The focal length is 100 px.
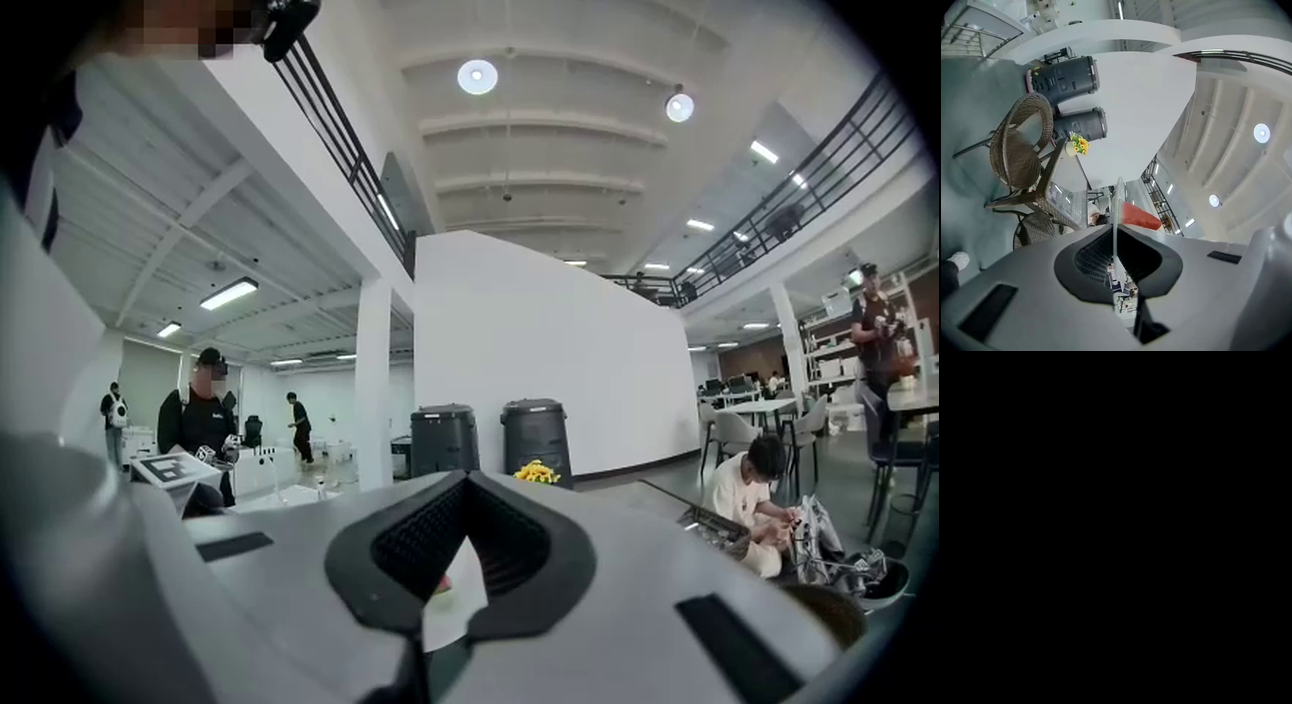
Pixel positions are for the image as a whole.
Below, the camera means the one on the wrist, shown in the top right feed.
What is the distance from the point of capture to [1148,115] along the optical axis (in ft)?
7.576

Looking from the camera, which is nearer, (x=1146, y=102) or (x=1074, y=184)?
(x=1074, y=184)

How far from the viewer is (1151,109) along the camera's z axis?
7.223 ft

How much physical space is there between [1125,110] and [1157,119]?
0.898m

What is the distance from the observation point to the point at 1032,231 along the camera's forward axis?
48.2 centimetres

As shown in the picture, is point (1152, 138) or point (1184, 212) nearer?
point (1152, 138)

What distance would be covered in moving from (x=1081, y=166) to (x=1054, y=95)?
2184mm

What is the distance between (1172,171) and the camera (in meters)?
6.583

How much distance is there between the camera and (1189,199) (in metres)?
5.297

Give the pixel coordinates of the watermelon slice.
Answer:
(1139,216)

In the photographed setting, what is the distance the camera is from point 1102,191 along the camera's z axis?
3.148 meters

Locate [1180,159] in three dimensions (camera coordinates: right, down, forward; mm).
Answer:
(4356, -1097, 6452)

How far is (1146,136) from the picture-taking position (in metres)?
2.735

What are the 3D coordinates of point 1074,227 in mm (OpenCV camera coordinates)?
(-292, 374, 658)

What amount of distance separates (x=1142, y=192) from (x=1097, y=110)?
185.90 inches

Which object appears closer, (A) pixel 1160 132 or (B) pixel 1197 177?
(A) pixel 1160 132

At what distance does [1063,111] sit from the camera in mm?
1886

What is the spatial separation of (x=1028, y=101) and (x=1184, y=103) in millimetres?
3271
